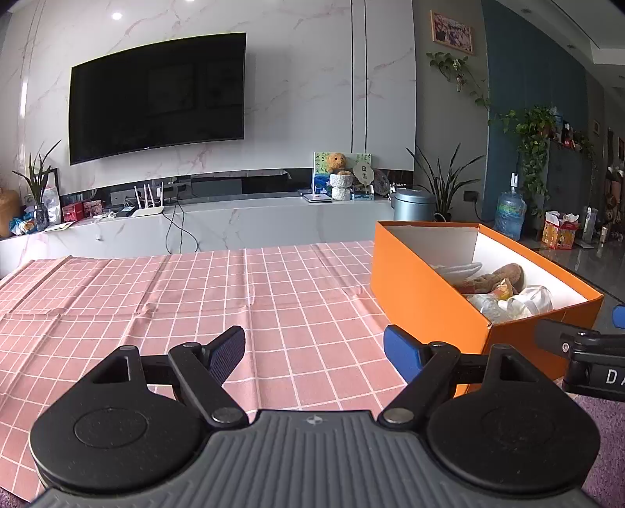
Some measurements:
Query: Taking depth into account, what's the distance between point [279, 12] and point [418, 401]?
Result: ~2.10 m
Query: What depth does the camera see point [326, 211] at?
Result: ~1.68 m
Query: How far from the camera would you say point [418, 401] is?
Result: ~0.06 m
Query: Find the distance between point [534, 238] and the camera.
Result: ~2.12 m
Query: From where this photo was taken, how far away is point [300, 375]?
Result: ~0.30 m
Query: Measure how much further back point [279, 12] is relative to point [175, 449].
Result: ~1.31 m
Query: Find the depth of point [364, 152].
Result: ~1.84 m
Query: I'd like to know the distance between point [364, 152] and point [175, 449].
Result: ~1.98 m
